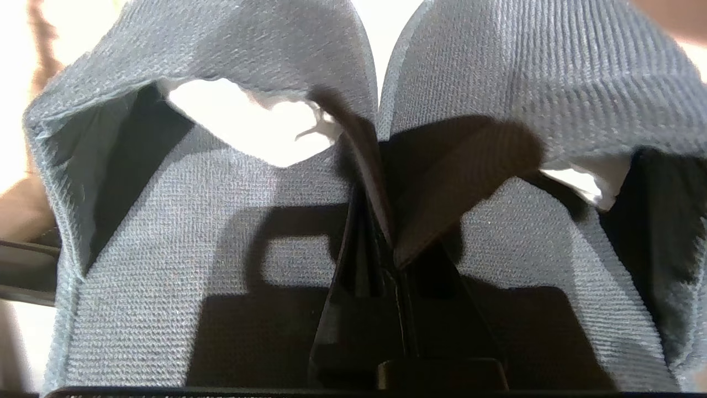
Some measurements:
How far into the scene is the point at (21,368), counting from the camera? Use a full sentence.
From the lens, the point at (21,368) is about 28.6 cm away.
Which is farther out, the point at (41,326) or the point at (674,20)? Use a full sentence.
Between the point at (41,326) and the point at (674,20), the greater distance from the camera belongs to the point at (674,20).
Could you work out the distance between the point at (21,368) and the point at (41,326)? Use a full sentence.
The estimated distance from the point at (41,326) to the point at (21,368) is 5.4 cm.
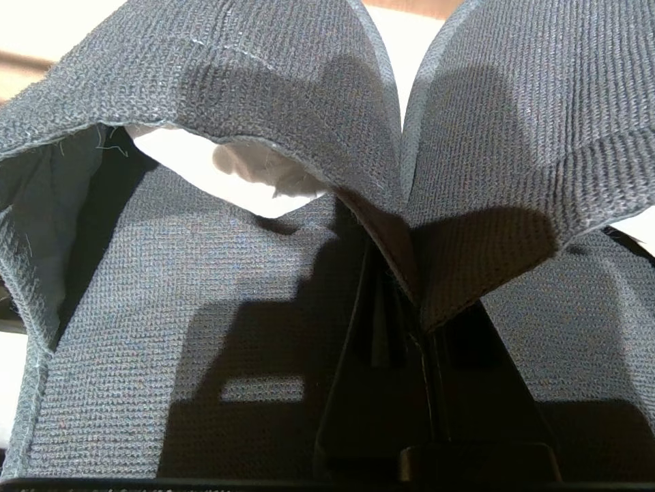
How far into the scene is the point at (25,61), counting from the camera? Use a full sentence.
From the lens, the point at (25,61) is about 52.3 cm away.
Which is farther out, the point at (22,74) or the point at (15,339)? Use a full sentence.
Between the point at (22,74) and the point at (15,339), the greater distance from the camera belongs to the point at (22,74).
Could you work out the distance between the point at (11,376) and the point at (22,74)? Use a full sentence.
The estimated distance from the point at (22,74) to the point at (11,376) is 36.9 cm.
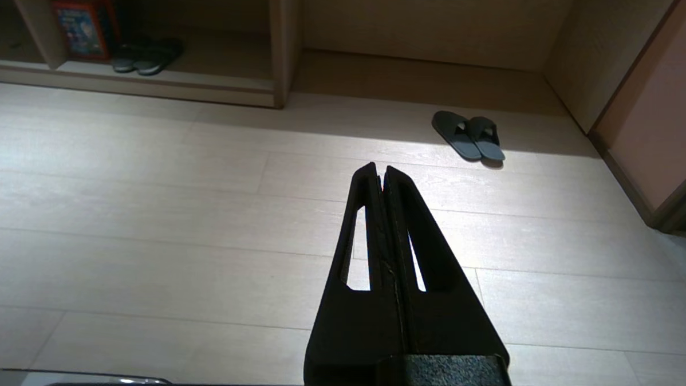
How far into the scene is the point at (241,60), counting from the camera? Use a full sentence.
From the lens, the point at (241,60) is about 147.0 cm away.
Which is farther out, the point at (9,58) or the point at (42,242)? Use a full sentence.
Between the point at (9,58) and the point at (42,242), the greater distance from the camera belongs to the point at (9,58).
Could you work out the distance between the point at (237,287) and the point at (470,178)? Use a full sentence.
The estimated distance from the point at (470,178) to the point at (237,287) is 78.1 cm.
